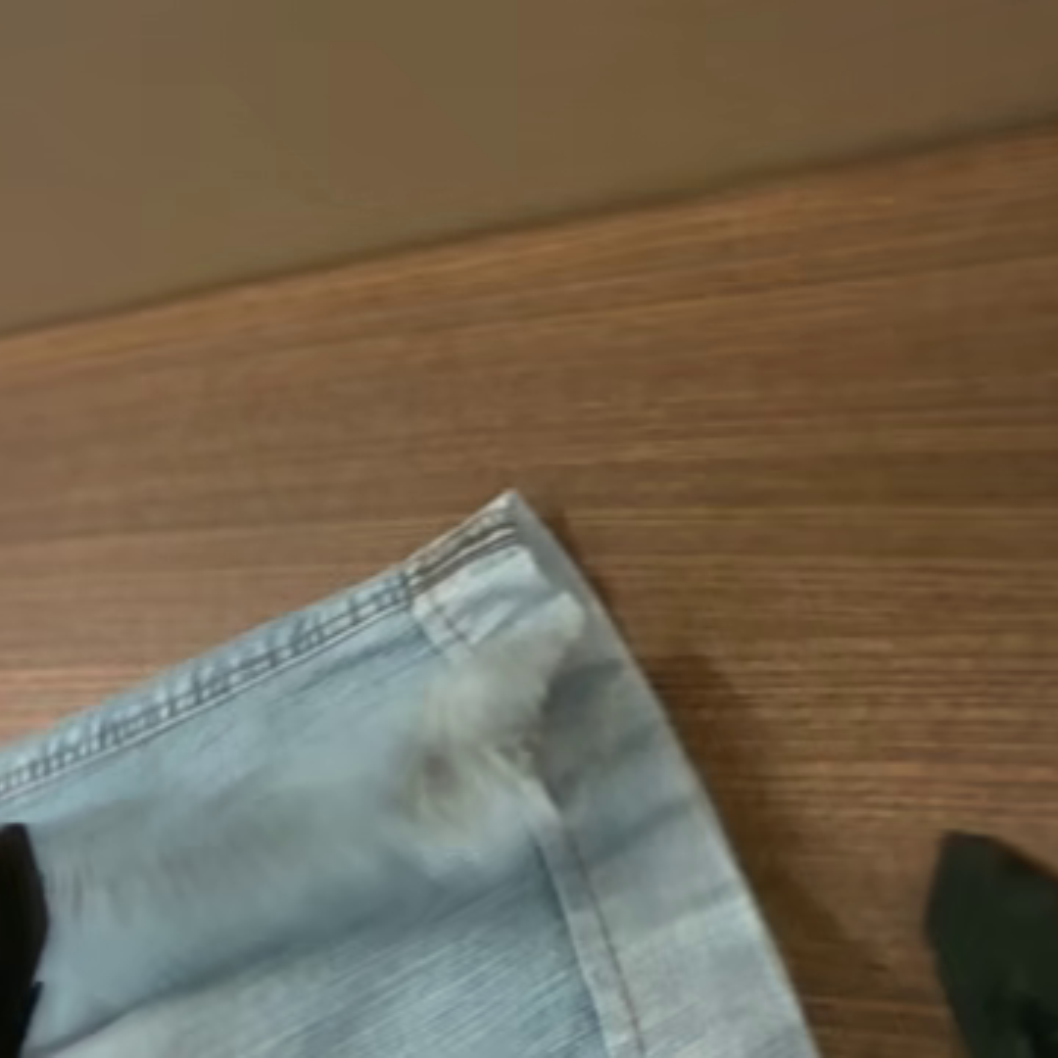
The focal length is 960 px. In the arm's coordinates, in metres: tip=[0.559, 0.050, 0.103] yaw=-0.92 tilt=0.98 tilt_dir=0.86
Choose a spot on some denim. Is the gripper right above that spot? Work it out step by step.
Denim: at (383, 853)
Where the gripper would land: (684, 974)
Gap right in the image ≈ -0.068 m
Gap up in the image ≈ 0.028 m
Image right, in the arm's axes = (cos(yaw), sin(yaw)) = (cos(-0.92), sin(-0.92)) = (0.606, -0.796)
Image up, in the arm's axes = (-sin(yaw), cos(yaw)) = (0.796, 0.606)
Move = gap right × image right + gap up × image up = -0.068 × (0.606, -0.796) + 0.028 × (0.796, 0.606) = (-0.019, 0.071) m
Target = tip + move = (0.559, 0.050) + (-0.019, 0.071) = (0.540, 0.121) m
Distance to move = √((-0.019)² + 0.071²) = 0.073 m
Lined up (within 0.02 m)? 0.073 ≥ 0.02, so no
